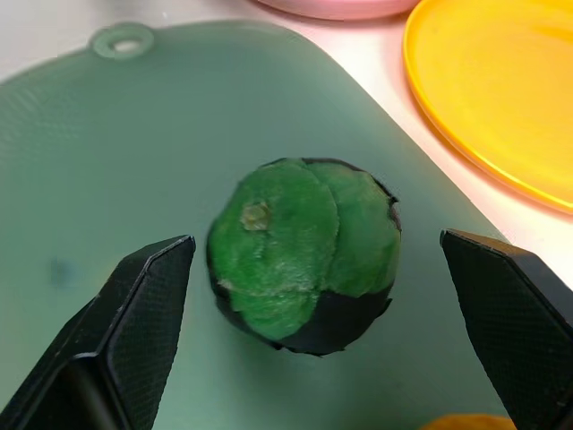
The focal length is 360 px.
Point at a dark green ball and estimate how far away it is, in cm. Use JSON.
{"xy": [303, 254], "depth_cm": 9.4}
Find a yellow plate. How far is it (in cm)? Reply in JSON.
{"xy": [502, 89], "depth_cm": 21.0}
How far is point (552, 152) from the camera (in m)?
0.186
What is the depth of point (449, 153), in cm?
18.7
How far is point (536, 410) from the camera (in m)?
0.064
